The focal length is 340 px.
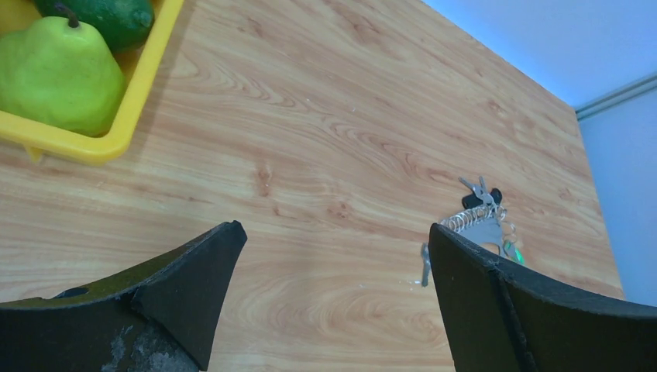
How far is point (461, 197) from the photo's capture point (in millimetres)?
482

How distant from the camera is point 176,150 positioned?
286mm

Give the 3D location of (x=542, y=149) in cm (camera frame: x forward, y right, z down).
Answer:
(67.6, 42.3, -8.0)

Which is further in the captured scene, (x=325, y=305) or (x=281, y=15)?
(x=281, y=15)

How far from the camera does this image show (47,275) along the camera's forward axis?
0.217 metres

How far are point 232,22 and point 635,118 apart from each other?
93.7 centimetres

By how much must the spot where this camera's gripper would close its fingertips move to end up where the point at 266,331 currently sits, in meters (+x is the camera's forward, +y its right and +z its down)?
(0.131, -0.056, 0.102)

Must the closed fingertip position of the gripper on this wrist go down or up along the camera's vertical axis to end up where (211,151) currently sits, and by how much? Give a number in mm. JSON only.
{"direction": "up", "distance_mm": 51}

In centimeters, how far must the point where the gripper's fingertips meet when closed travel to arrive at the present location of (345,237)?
20.7

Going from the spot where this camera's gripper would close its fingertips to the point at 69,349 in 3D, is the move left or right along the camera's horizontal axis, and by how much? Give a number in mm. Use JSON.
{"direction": "left", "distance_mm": 44}

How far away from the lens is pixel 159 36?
0.795ft

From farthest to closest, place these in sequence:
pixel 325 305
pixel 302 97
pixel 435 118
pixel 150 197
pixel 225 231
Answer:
pixel 435 118 → pixel 302 97 → pixel 325 305 → pixel 150 197 → pixel 225 231

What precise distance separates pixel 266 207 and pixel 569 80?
2.769ft

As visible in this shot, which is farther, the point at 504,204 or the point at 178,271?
the point at 504,204

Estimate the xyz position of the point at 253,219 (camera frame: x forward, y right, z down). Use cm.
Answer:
(30.5, -7.3, 2.8)

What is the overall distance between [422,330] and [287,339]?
0.163 m

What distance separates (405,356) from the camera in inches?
13.70

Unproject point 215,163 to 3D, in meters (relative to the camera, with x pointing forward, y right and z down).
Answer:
(0.301, -0.107, -0.023)

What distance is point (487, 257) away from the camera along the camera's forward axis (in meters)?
0.104

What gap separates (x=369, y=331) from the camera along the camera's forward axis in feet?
1.094

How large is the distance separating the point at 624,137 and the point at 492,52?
422 mm

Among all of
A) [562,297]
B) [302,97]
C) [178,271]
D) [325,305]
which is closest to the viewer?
[562,297]

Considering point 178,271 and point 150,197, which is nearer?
point 178,271

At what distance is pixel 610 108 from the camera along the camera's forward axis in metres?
0.843

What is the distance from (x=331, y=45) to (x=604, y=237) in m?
0.712

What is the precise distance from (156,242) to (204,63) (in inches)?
7.00

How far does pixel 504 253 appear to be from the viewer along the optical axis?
1.625ft
